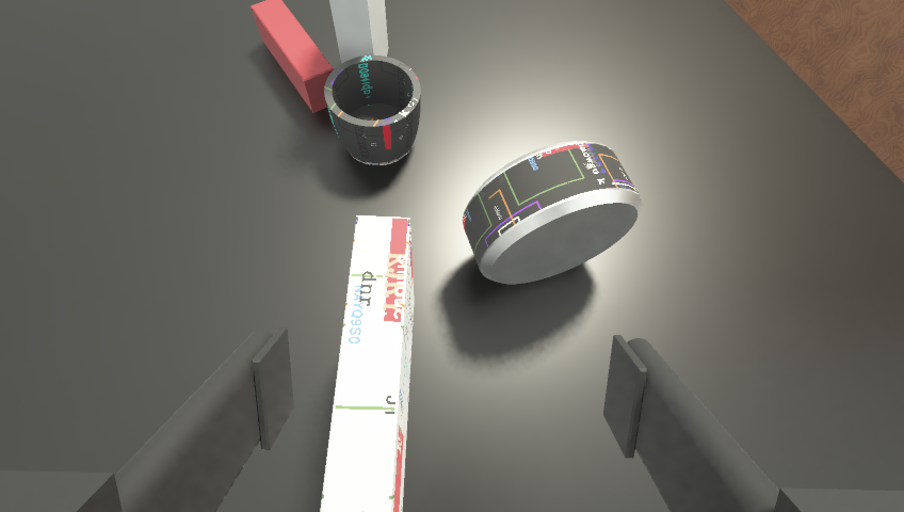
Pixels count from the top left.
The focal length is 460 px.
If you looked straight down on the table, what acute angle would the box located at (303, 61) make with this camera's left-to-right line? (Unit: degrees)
56

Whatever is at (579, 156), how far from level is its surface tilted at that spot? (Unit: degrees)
9

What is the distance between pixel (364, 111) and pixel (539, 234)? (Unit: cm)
16.4

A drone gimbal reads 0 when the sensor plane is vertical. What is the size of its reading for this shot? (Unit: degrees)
64

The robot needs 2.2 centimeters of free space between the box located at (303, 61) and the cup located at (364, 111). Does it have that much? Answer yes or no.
No.

